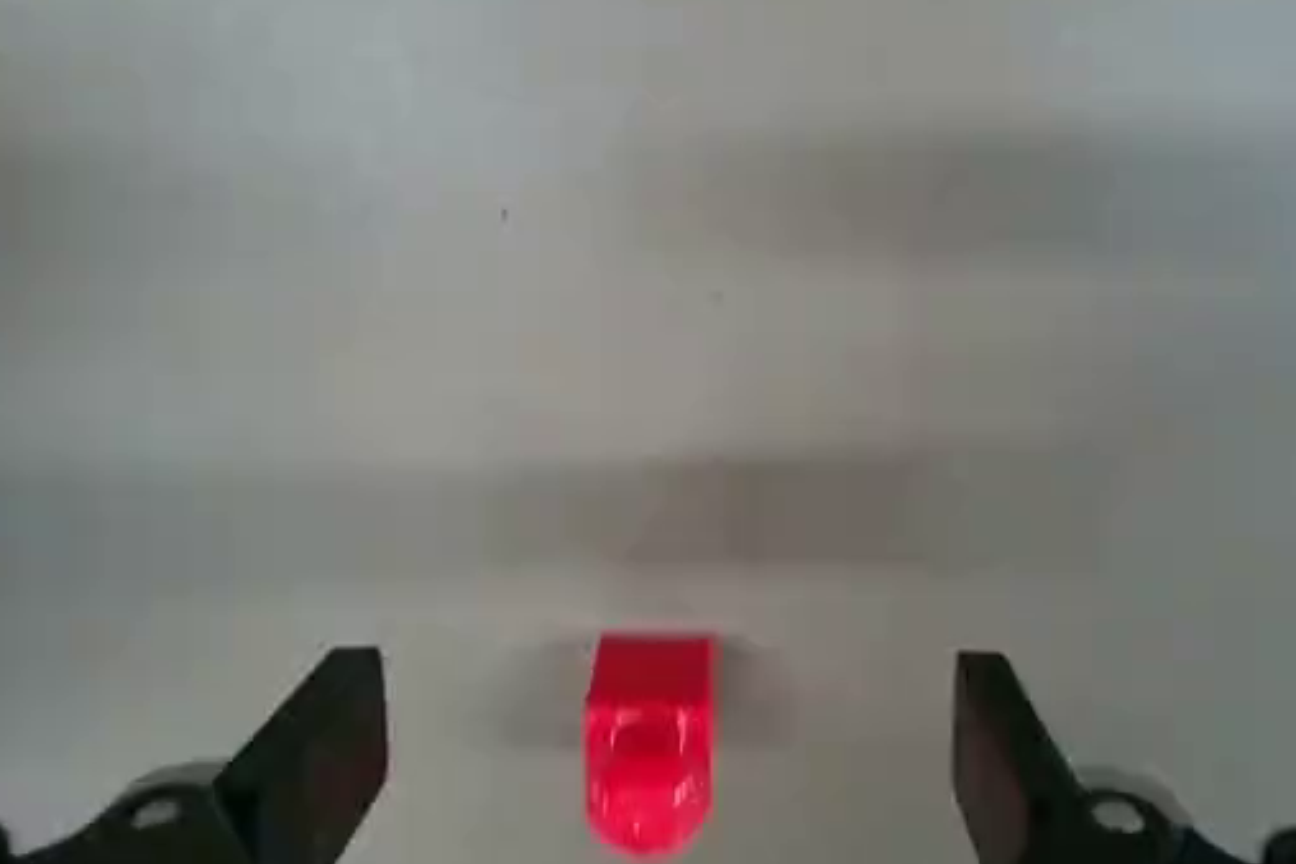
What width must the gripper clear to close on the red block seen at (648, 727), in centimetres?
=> 3.1
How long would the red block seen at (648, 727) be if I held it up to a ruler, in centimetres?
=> 5.6
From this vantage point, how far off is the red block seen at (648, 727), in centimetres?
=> 24.1
